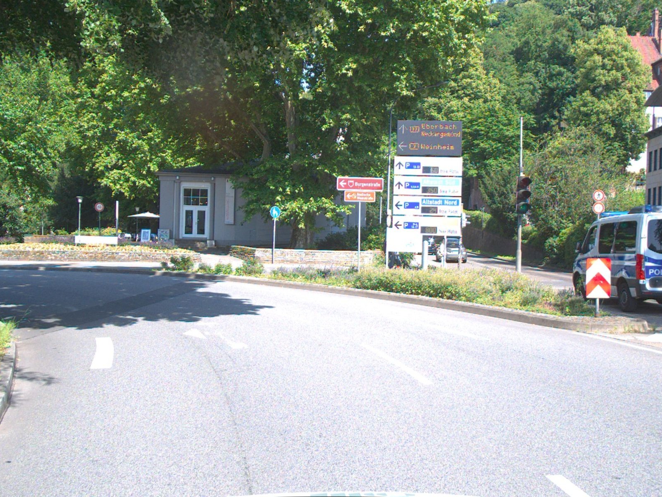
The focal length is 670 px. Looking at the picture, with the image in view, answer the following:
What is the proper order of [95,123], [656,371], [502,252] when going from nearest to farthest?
[656,371] → [502,252] → [95,123]

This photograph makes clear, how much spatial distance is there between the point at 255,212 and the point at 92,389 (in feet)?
113

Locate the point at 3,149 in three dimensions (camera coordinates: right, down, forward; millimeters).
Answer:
(-21680, -6216, 44080)

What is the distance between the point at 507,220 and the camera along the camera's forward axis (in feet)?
184

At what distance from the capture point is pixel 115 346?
10082mm

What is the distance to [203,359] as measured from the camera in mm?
8857

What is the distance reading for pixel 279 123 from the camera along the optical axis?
42.9 m

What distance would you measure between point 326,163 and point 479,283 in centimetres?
2391

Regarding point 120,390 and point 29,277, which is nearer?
point 120,390

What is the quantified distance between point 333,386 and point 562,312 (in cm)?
824

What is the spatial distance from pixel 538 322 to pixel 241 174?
32259 millimetres

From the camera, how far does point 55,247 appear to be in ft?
122

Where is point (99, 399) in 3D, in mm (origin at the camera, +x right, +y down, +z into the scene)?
(-2308, 1435, 6647)

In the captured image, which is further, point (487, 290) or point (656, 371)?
point (487, 290)

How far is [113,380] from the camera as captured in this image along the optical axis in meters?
7.65

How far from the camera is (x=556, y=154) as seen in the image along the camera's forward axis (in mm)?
44980

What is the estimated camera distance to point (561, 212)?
44.4m

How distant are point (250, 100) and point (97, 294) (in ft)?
71.9

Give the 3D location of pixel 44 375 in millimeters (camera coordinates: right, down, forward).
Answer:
(-3410, 1435, 7925)

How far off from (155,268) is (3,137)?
858 inches

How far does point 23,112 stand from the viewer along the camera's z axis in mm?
44053

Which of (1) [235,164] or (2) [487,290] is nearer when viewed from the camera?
(2) [487,290]

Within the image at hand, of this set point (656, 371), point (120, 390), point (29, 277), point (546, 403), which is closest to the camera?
point (546, 403)
